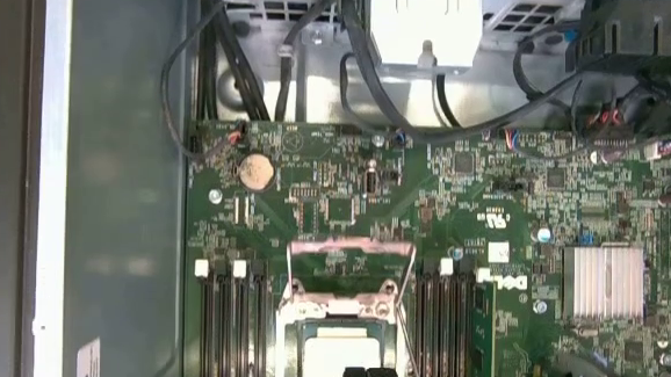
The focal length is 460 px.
How wide is the heatsink seen at 604,277 where the fingers would close on it? No need to be exact.
47 millimeters.
i need the depth for the heatsink seen at 604,277
No need to be exact.
274 millimeters.
